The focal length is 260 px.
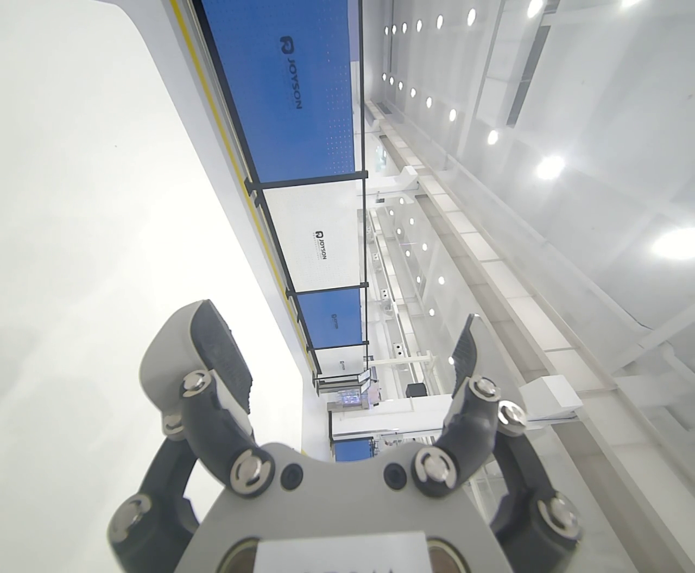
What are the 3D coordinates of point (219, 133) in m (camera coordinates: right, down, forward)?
(-0.936, -1.298, 1.871)

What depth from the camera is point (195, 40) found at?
1.568m

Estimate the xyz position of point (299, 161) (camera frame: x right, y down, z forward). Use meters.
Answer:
(-0.366, -1.223, 2.140)

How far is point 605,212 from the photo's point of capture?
273.1 centimetres

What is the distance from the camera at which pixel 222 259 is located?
0.465 metres

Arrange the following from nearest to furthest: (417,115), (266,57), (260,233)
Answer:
(266,57) < (260,233) < (417,115)

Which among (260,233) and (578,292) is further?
(578,292)

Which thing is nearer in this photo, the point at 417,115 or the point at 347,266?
the point at 347,266

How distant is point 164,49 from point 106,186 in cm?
178.9

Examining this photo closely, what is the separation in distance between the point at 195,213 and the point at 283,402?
58.1cm

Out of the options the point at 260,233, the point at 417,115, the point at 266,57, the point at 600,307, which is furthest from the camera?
the point at 417,115

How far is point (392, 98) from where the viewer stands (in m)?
7.322

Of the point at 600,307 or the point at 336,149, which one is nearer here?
the point at 336,149

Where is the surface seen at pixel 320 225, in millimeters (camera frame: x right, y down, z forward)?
(-202, -751, 2414)

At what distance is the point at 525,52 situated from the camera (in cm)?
335.0

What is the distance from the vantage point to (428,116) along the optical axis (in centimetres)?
579.9

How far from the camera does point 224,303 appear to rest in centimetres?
45.4

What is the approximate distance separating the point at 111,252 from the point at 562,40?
510.7 centimetres

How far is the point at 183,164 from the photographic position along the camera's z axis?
14.41 inches

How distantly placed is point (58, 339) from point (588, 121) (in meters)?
4.585

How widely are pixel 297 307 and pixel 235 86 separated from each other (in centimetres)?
218.0

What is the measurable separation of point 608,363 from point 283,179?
4.304 metres

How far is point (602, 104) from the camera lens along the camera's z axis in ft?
8.439
